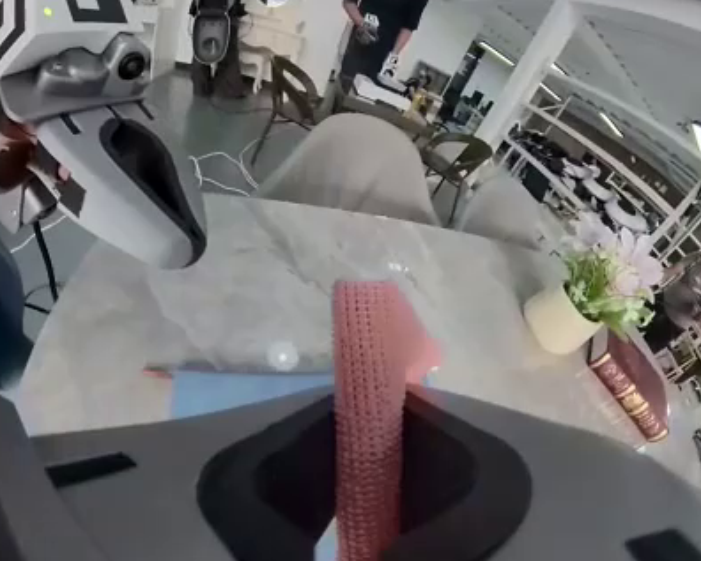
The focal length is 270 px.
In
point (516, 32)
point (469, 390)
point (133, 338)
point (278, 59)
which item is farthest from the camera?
point (516, 32)

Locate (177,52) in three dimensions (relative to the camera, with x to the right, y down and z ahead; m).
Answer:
(-2.176, -2.662, 2.263)

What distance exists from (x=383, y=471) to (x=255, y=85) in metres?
3.47

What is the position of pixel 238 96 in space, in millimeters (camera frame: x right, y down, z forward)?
(-1264, -1951, 2400)

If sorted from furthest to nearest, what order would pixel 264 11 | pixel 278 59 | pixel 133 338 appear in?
1. pixel 264 11
2. pixel 278 59
3. pixel 133 338

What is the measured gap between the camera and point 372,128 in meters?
0.55

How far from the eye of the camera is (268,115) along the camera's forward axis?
92.03 inches

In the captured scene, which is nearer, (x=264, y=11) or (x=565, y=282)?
(x=565, y=282)

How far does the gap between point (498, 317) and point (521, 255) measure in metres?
0.25

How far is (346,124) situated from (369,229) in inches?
12.27

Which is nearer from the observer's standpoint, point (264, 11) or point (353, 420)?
point (353, 420)

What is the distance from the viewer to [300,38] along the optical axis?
221.4 cm

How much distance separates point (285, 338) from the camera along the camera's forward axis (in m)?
0.24

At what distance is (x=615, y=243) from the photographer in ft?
0.80

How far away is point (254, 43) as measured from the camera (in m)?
2.18

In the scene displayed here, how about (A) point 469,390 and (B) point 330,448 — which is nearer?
(B) point 330,448

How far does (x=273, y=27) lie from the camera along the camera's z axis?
2.11 metres

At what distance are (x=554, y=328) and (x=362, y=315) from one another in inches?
15.29

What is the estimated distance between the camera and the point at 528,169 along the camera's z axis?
8.498 feet

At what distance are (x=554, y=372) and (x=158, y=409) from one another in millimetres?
464

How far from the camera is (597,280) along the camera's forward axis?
0.27m

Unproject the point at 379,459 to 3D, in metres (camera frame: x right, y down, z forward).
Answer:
(0.008, 0.056, 0.076)

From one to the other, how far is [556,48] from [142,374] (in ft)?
12.29
